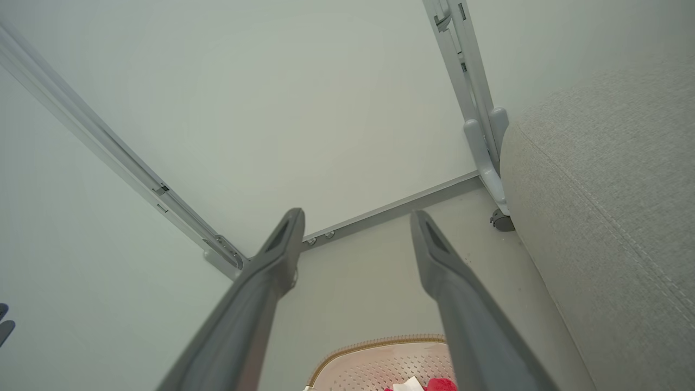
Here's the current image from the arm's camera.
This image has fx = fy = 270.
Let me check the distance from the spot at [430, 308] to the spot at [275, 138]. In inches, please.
24.2 inches
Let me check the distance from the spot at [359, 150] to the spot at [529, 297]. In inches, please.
21.0 inches
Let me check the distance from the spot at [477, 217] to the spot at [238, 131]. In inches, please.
28.8 inches
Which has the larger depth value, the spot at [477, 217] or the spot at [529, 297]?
the spot at [477, 217]
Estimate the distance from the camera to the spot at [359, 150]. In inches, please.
30.9 inches
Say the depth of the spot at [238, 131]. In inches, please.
31.0 inches
